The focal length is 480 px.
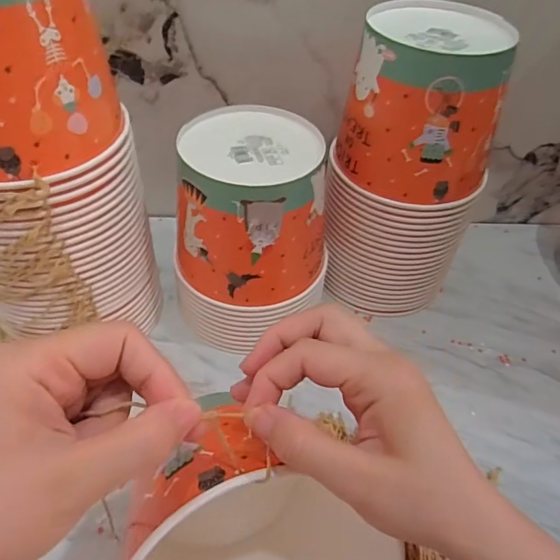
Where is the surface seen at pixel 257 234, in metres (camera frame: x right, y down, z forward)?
(-0.019, -0.039, 0.419)

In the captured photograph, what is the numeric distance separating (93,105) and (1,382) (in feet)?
0.80

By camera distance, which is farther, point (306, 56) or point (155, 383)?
point (306, 56)

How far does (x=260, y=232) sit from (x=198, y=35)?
0.789 ft

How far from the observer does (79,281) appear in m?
0.42

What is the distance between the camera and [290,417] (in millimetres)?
225

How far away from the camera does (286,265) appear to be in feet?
1.48

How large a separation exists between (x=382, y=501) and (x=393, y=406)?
4.1cm

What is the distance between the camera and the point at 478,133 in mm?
423

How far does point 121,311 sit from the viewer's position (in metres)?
0.48

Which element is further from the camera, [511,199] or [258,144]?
[511,199]

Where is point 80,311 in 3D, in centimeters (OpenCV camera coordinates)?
(-17.6, 2.8, 43.6)

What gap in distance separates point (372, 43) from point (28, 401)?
372 mm

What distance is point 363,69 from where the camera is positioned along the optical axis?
425 mm

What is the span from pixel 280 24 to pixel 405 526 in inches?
18.79

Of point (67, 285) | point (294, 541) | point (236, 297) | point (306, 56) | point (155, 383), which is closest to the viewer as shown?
point (155, 383)

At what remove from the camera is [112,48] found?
0.51m

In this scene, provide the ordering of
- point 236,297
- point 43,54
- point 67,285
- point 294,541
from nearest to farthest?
point 43,54, point 294,541, point 67,285, point 236,297

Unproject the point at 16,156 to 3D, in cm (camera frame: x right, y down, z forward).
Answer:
(-17.8, -8.3, 33.7)

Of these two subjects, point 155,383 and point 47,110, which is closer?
point 155,383

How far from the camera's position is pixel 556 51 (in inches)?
21.40

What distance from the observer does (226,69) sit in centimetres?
53.7

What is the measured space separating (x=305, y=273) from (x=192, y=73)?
25.7 centimetres
